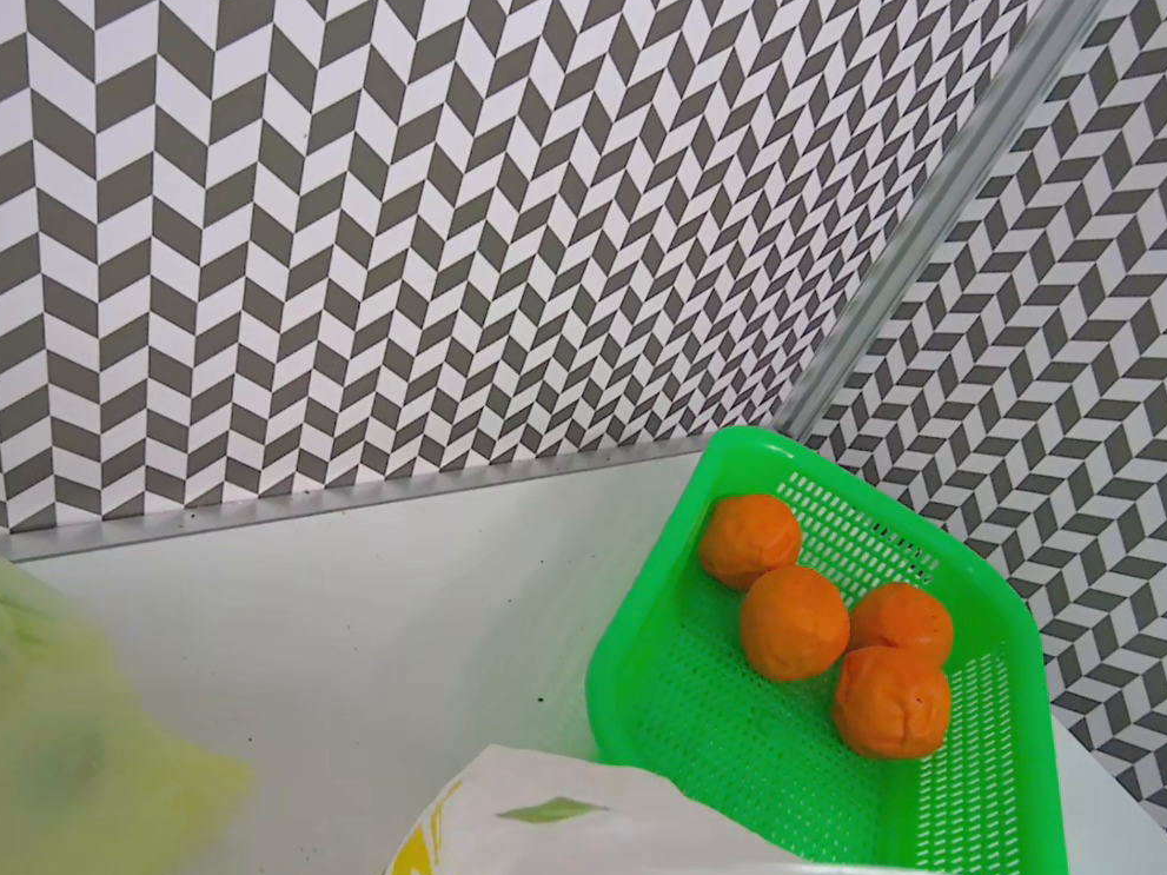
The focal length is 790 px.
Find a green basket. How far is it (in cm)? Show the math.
Location: (960, 811)
Edge pixels: (640, 572), (1056, 776)
Span in pixels = √((1056 - 640)² + (776 - 572)²) = 463 px
Physical span ≈ 26.2 cm
Distance = focal length · physical span / span in pixels = 790 · 26.2 / 463 = 44.7 cm
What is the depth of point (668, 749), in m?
0.500
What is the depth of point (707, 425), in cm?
78.2
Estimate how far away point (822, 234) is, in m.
0.663
